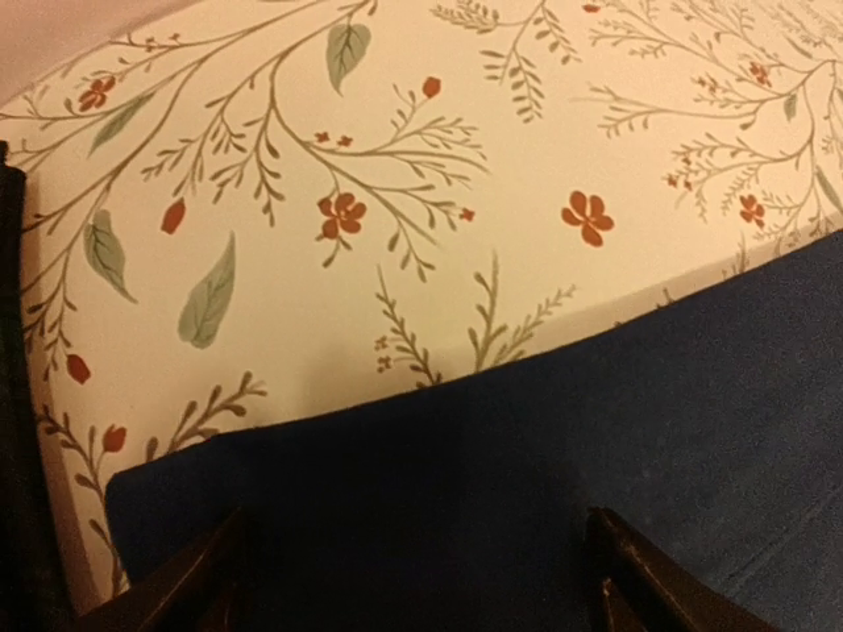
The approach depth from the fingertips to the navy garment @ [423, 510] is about 0.6 cm.
